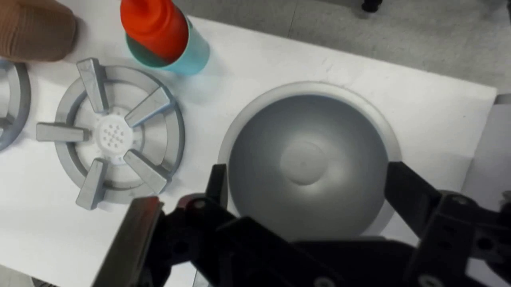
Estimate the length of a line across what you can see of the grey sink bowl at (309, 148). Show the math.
Real size ≈ 15.8 cm
Opposite edges: (227, 164), (400, 158)
Size in pixels = √((400 − 227)² + (164 − 158)²) = 173 px
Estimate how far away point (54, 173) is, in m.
0.322
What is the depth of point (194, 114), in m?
0.294
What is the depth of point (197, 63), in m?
0.264
